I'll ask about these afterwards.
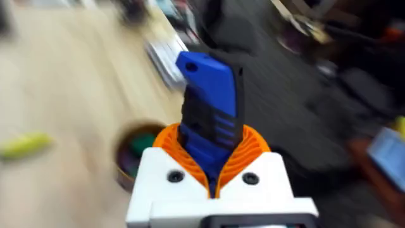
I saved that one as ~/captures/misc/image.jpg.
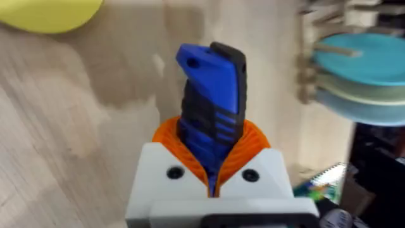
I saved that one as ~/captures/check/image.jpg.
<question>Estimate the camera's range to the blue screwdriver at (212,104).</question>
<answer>0.14 m</answer>
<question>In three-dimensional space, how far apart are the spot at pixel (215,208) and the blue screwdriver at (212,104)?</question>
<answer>0.06 m</answer>
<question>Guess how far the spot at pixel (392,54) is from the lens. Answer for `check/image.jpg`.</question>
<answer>0.25 m</answer>
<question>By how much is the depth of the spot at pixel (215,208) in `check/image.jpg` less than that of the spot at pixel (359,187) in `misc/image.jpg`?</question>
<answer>1.99 m</answer>
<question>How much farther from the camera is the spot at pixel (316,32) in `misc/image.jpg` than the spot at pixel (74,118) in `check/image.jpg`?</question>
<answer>2.67 m</answer>
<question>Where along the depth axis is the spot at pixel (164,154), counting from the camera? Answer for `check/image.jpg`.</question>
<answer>0.13 m</answer>
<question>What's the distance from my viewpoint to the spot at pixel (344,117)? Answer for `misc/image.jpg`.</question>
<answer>2.60 m</answer>
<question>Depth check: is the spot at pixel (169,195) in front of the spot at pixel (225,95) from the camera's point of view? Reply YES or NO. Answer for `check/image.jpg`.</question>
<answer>YES</answer>
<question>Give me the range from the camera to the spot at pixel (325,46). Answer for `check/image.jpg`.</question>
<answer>0.27 m</answer>
